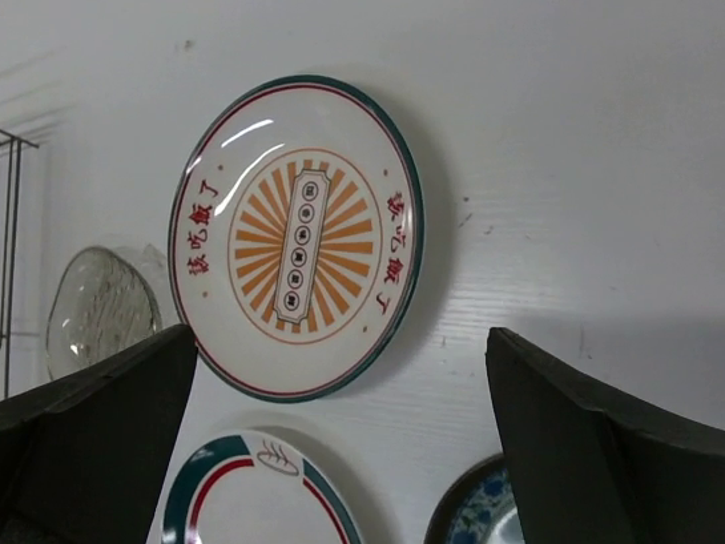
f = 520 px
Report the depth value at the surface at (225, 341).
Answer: Approximately 13.9 inches.
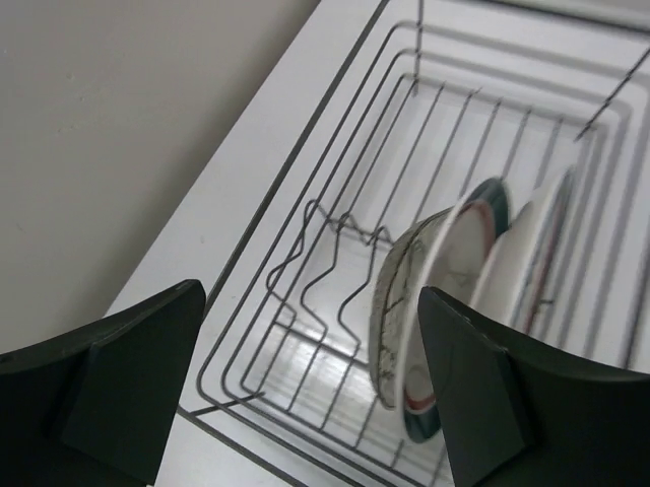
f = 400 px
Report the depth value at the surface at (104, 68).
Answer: Approximately 12.6 inches.
